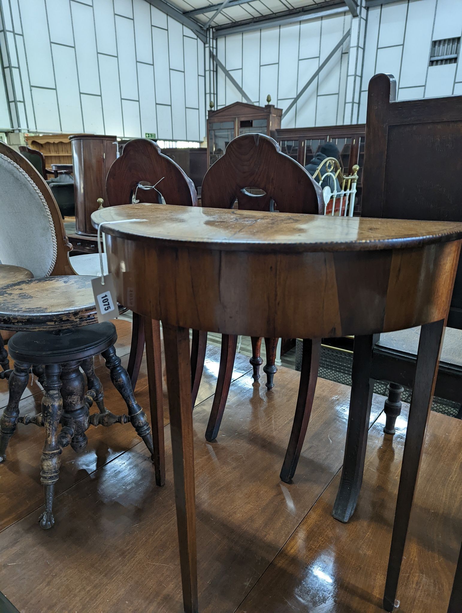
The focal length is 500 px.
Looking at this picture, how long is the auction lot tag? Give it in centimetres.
7.4
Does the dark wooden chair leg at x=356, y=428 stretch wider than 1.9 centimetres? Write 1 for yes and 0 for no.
1
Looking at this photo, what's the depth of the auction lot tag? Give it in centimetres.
84.5
